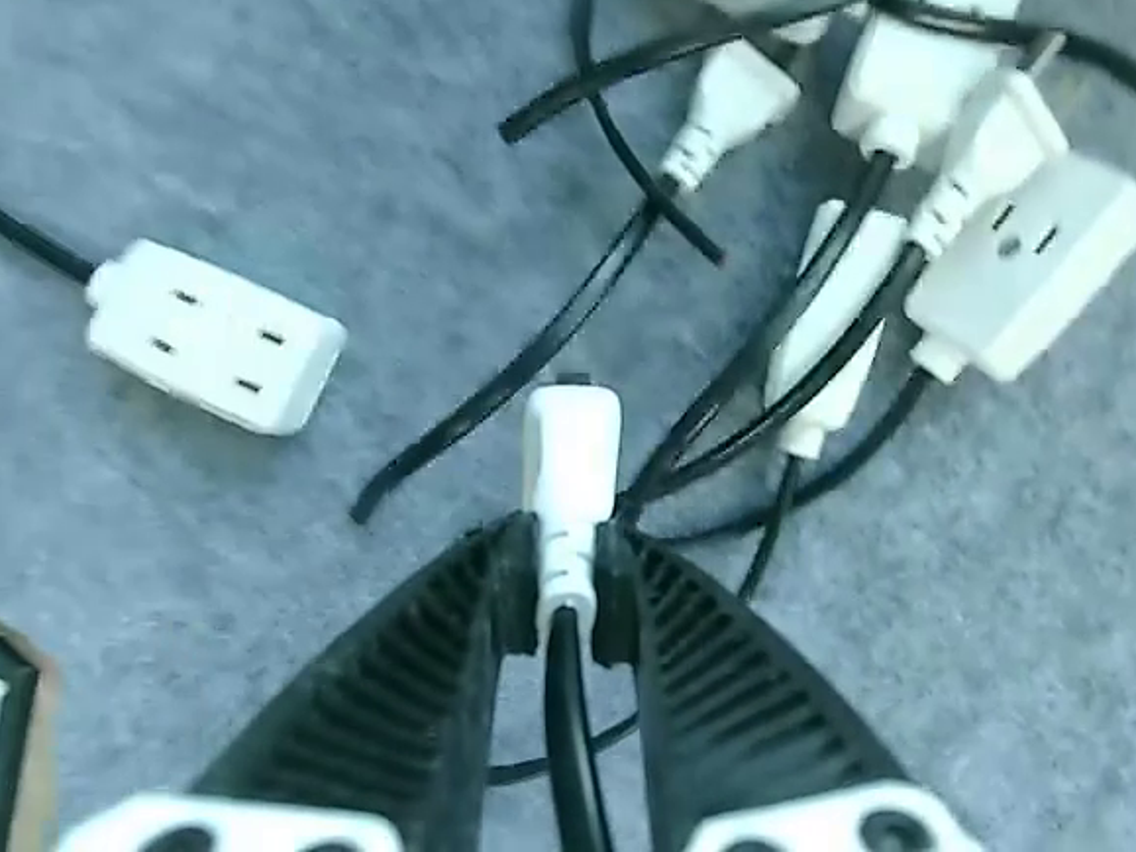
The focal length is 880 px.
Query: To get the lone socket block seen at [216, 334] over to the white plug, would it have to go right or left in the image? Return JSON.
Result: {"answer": "right"}
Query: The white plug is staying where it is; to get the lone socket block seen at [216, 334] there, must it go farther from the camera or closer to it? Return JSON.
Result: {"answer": "closer"}
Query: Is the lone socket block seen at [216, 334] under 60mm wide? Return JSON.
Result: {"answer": true}
